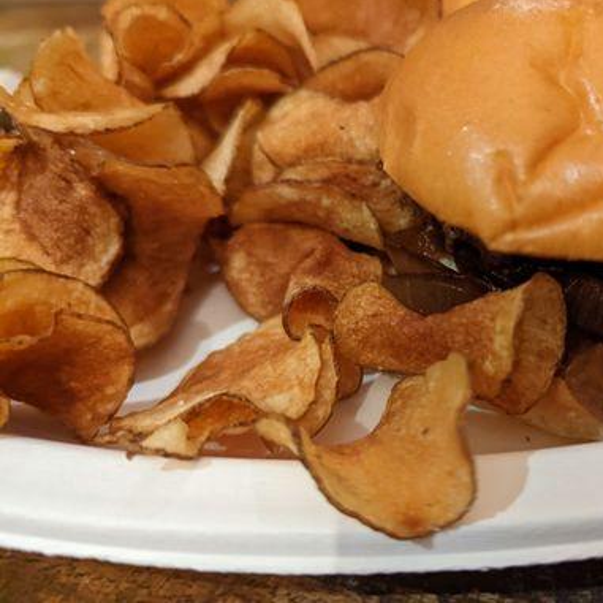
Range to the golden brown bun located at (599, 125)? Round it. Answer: 10 inches
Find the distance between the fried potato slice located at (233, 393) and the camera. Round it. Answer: 10 inches
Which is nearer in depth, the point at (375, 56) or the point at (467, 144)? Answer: the point at (467, 144)
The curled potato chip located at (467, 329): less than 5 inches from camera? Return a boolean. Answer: false
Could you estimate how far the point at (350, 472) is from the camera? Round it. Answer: 9 inches
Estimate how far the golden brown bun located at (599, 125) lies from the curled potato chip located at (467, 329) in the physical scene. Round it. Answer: 2 inches
